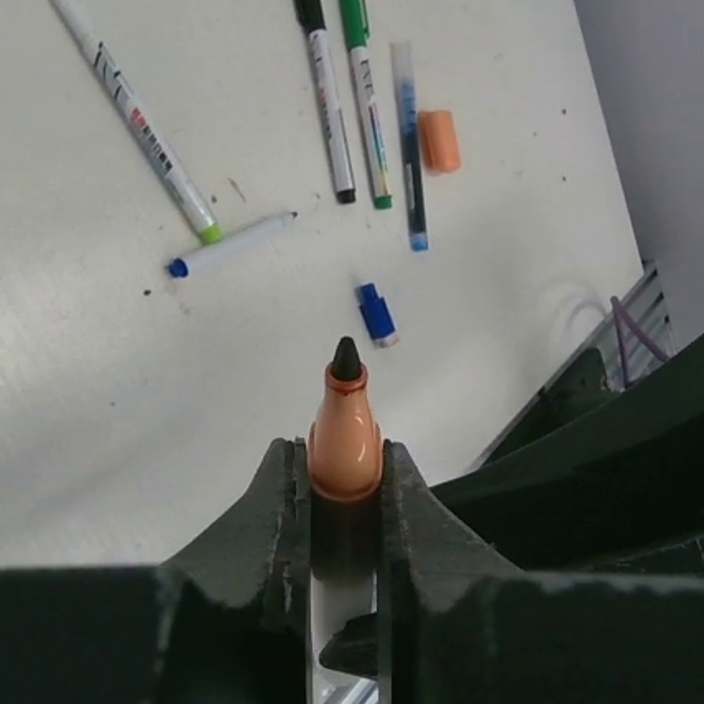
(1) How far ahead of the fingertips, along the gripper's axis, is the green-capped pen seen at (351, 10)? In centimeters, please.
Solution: 34.2 centimeters or so.
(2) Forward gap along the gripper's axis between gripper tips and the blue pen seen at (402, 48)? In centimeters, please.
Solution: Roughly 36.9 centimeters.
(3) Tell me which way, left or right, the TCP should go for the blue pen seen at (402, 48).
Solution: Easy: right.
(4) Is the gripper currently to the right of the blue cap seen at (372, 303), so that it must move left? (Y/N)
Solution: N
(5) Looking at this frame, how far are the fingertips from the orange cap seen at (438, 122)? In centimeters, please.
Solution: Distance is 34.9 centimeters.
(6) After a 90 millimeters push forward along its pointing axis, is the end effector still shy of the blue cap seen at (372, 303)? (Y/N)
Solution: Y
